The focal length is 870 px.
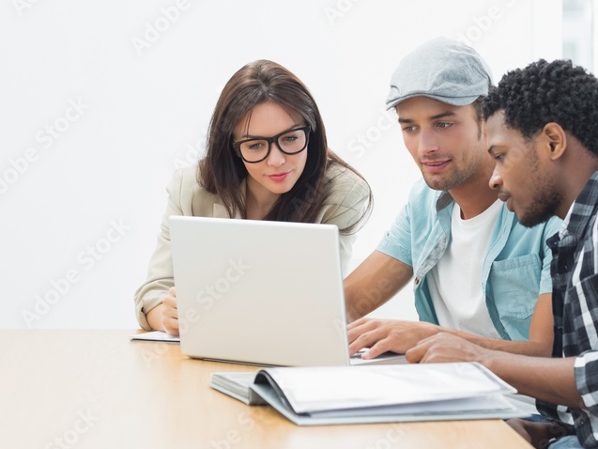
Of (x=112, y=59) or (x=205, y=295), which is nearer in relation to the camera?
(x=205, y=295)

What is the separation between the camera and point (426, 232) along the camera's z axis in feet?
6.60

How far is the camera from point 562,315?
4.95 feet

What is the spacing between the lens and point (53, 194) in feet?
9.48

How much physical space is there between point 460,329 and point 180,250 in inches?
28.3

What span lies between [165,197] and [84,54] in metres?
0.54

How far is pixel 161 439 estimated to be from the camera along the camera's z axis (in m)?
1.15

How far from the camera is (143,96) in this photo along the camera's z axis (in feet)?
9.51

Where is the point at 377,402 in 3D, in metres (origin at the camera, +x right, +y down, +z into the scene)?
(0.10, 0.24, 1.16)

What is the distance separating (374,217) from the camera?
303cm

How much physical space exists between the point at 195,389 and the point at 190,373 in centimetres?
12

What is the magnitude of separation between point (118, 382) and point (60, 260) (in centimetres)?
153

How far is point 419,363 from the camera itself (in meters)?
1.33

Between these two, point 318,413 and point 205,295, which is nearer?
point 318,413

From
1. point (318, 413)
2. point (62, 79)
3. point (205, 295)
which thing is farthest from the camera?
point (62, 79)

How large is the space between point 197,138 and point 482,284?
1.36 m

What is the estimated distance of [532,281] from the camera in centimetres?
176

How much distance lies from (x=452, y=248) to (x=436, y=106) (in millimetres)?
322

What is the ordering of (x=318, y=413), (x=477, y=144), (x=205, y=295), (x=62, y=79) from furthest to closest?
(x=62, y=79), (x=477, y=144), (x=205, y=295), (x=318, y=413)

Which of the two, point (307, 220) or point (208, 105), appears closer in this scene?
point (307, 220)

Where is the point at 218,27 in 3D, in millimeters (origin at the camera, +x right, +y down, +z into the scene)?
(-271, -660, 2916)

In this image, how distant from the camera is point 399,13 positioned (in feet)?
9.79

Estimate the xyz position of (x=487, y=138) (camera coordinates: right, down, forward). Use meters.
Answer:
(0.33, -0.15, 1.54)
